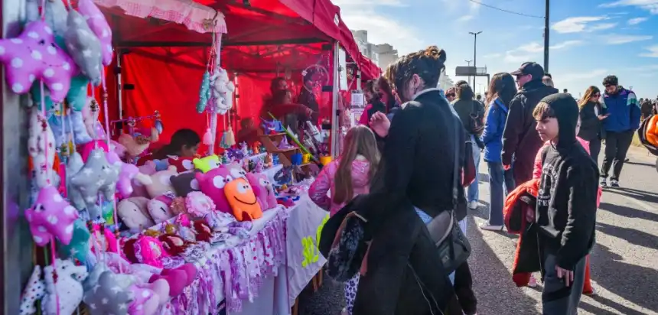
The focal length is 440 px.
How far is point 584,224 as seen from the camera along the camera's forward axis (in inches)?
83.1

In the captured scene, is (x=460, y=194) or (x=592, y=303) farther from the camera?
(x=592, y=303)

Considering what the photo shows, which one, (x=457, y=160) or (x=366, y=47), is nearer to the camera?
(x=457, y=160)

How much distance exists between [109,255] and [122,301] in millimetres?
297

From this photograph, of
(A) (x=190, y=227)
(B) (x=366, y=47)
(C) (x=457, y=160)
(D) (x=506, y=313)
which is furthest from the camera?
(B) (x=366, y=47)

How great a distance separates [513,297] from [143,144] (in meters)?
3.51

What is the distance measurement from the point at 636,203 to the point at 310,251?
5.87 meters

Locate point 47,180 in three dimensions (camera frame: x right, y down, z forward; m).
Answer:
(-0.77, 0.06, 1.20)

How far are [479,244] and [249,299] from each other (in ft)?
10.5

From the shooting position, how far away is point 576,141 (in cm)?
228

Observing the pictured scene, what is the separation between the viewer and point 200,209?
2.68 m

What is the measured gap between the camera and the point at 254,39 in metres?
5.66

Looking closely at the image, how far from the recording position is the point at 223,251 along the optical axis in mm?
2418

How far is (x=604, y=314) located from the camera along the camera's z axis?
3.30 m

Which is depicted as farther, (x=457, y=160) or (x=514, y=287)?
(x=514, y=287)

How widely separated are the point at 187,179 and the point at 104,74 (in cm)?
160

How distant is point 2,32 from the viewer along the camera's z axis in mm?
1103

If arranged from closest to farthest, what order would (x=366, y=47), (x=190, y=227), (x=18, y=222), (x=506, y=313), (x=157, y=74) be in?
1. (x=18, y=222)
2. (x=190, y=227)
3. (x=506, y=313)
4. (x=157, y=74)
5. (x=366, y=47)

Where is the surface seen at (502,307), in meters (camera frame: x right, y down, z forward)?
(1.37, 1.19, 3.45)

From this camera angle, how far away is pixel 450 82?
215 feet

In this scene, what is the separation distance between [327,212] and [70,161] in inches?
100.0

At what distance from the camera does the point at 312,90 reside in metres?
6.41

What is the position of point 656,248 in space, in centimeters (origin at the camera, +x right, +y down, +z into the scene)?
(354, 98, 472)
